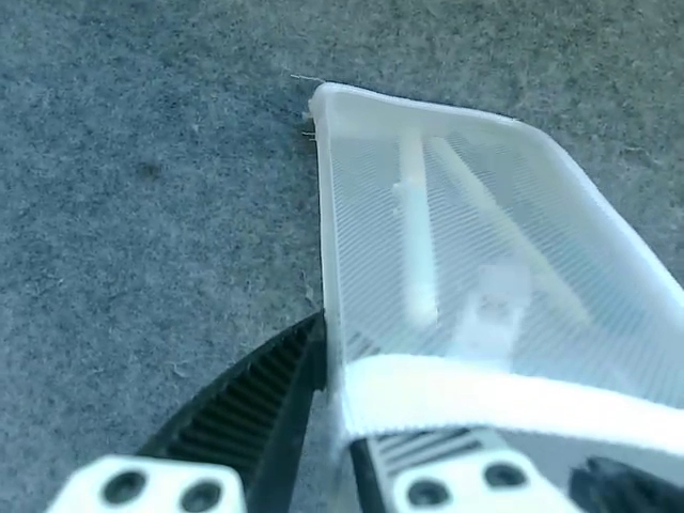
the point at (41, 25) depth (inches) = 11.2
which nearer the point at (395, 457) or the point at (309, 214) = point at (395, 457)
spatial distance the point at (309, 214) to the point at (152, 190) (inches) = 3.5
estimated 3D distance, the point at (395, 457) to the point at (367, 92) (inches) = 9.1
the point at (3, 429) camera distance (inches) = 10.1
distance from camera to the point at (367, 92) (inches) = 10.8
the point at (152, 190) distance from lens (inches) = 10.7
